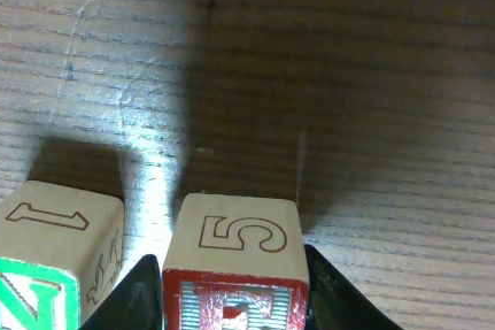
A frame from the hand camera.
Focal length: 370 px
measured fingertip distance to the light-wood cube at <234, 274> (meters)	0.021
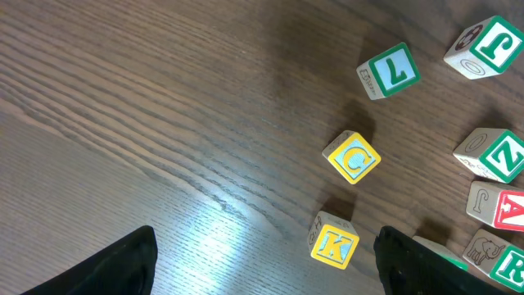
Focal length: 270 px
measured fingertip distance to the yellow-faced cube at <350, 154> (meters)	0.125
